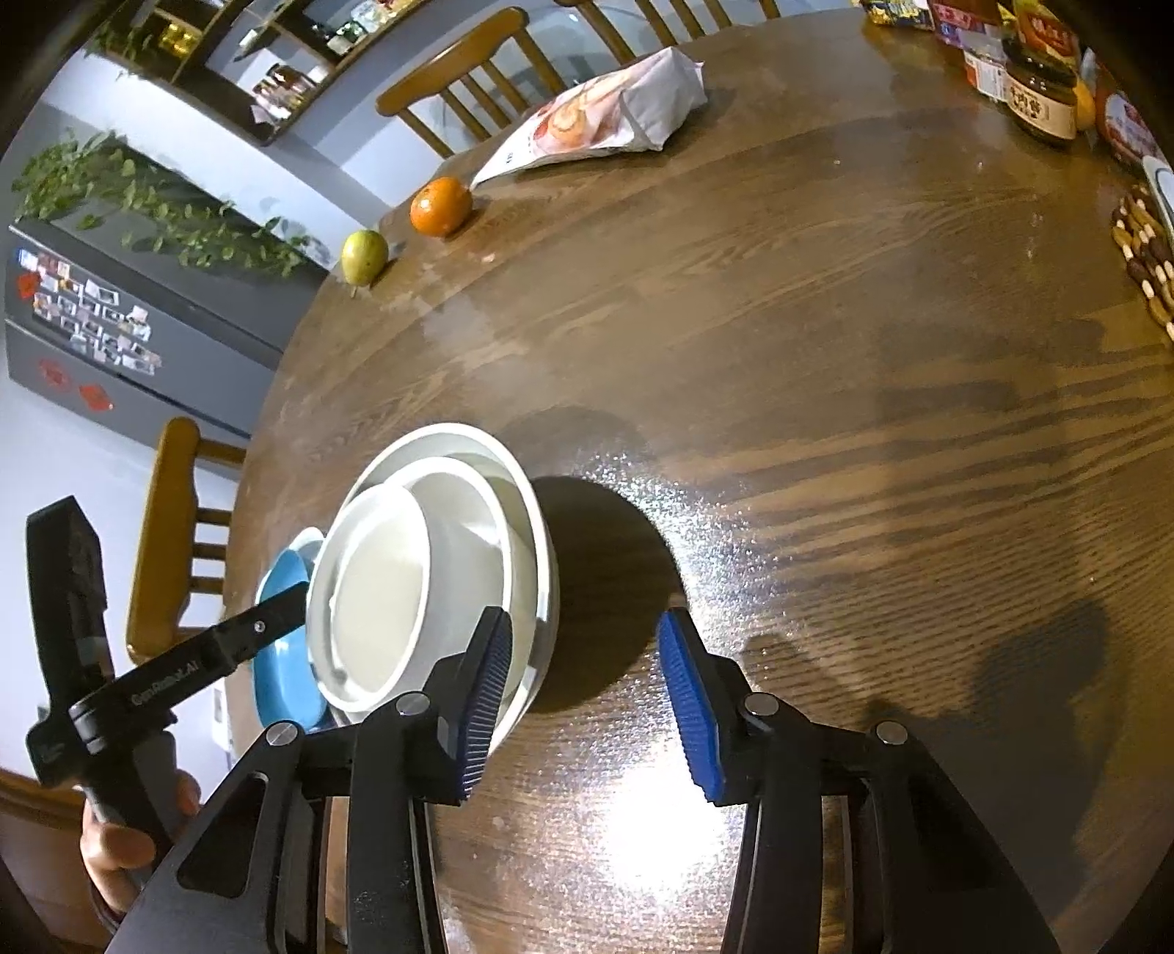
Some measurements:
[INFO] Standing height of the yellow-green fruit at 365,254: 51 millimetres
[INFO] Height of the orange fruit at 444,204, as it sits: 46 millimetres
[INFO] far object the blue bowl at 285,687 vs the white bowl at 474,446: The blue bowl
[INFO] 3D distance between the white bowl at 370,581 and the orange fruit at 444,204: 333 millimetres
